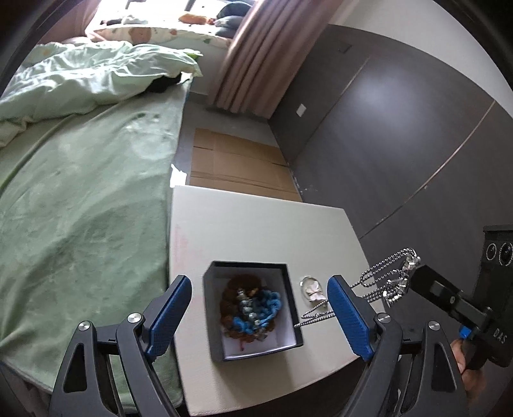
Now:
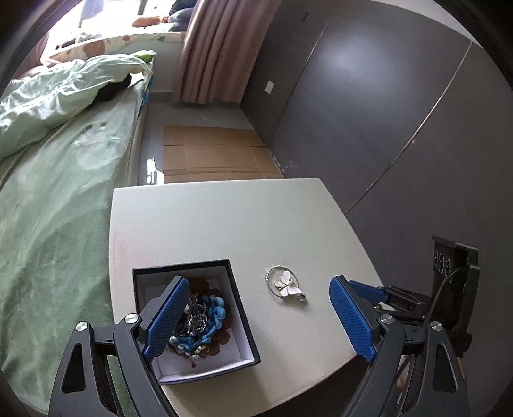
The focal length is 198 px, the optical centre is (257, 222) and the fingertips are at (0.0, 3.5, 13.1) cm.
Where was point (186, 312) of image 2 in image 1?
[244, 301]
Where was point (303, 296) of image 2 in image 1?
[327, 302]
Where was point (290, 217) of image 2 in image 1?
[319, 239]
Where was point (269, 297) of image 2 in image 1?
[301, 300]
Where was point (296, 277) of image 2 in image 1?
[321, 287]
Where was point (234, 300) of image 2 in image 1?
[285, 296]
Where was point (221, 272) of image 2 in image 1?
[275, 273]
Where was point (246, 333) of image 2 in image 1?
[292, 323]
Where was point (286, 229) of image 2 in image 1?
[316, 248]
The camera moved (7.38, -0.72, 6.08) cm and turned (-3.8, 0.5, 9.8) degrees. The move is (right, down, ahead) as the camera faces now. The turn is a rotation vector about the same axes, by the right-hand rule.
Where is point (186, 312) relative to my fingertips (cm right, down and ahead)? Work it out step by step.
Same point in image 1: (244, 301)
Lens distortion: too large to triangulate
Depth by eye ≈ 17.6 cm
Right of the camera ≈ -7.2 cm
Down from the camera ≈ 9.1 cm
From the fingertips = (right, down, depth) - fingertips = (-7.2, 9.1, 17.6) - (0.0, 3.5, 13.1) = (-7.2, 5.6, 4.5) cm
Is that point where the fingertips would close? no
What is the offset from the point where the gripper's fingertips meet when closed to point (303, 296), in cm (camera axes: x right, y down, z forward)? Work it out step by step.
Same point in image 1: (327, 302)
Lens distortion: too large to triangulate
Depth by eye ≈ 26.9 cm
Right of the camera ≈ 6.7 cm
Down from the camera ≈ 10.7 cm
From the fingertips = (right, down, depth) - fingertips = (6.7, 10.7, 26.9) - (0.0, 3.5, 13.1) = (6.7, 7.2, 13.8) cm
Is that point where the fingertips would close? no
